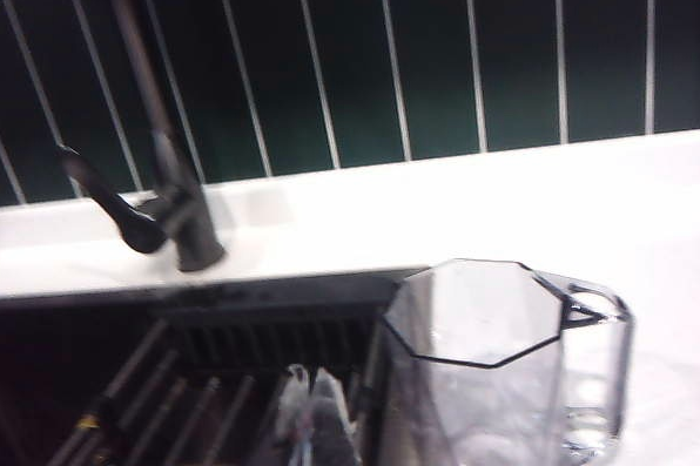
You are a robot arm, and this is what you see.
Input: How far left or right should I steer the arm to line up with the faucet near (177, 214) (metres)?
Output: left 0.164 m
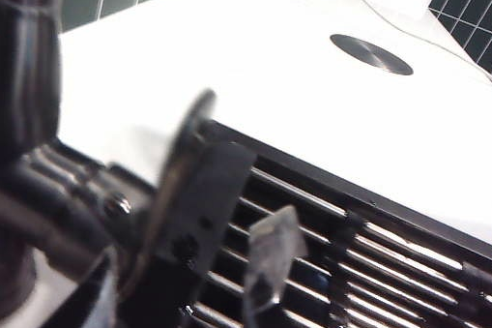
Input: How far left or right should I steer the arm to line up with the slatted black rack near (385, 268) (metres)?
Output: right 0.145 m
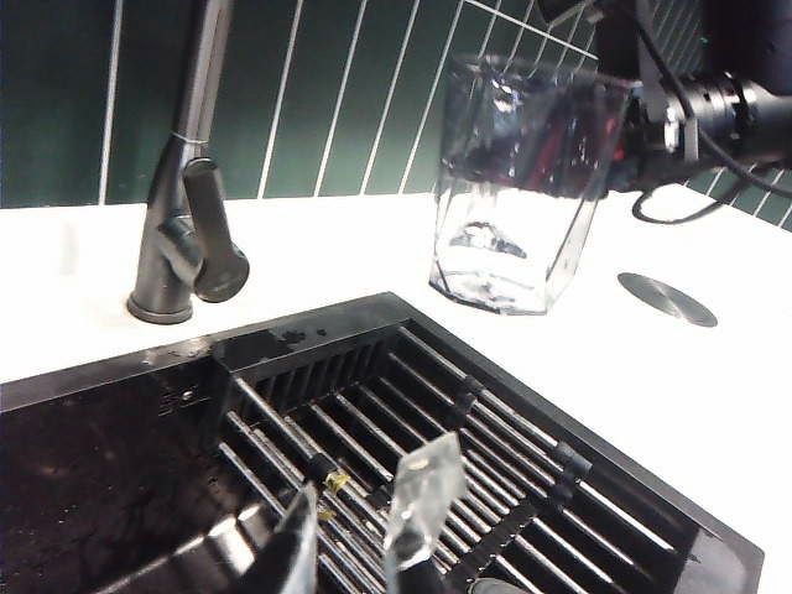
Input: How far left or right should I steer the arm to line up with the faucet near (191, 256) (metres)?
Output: left 0.136 m
